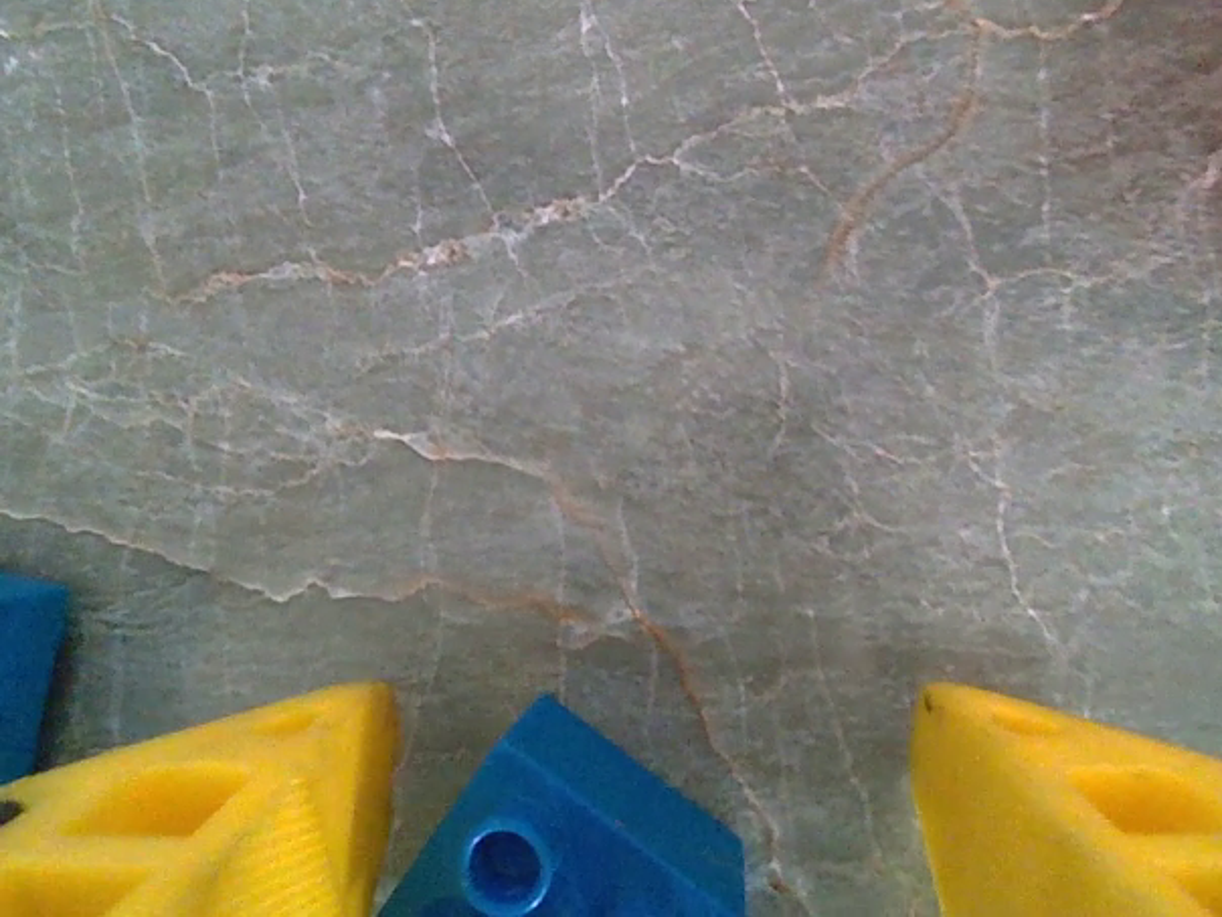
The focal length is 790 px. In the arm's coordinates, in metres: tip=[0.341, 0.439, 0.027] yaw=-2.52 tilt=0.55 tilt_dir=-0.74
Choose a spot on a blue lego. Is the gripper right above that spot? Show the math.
Blue lego: pixel (577, 826)
Going straight down, the gripper lands at: (665, 708)
Gap right in the picture: about -0.006 m
Gap up in the picture: about -0.005 m
Picture right, in the arm's axes = (cos(yaw), sin(yaw)) = (cos(-2.52), sin(-2.52)) = (-0.813, -0.582)
Picture up, in the arm's axes = (-sin(yaw), cos(yaw)) = (0.582, -0.813)
Move = gap right * picture right + gap up * picture up = -0.006 * (-0.813, -0.582) + (-0.005) * (0.582, -0.813) = (0.002, 0.008) m
Goal = tip + move = (0.341, 0.439) + (0.002, 0.008) = (0.343, 0.447) m
Distance to move = sqrt(0.002^2 + 0.008^2) = 0.008 m
Lined up (within 0.02 m)? 0.008 < 0.02, so yes
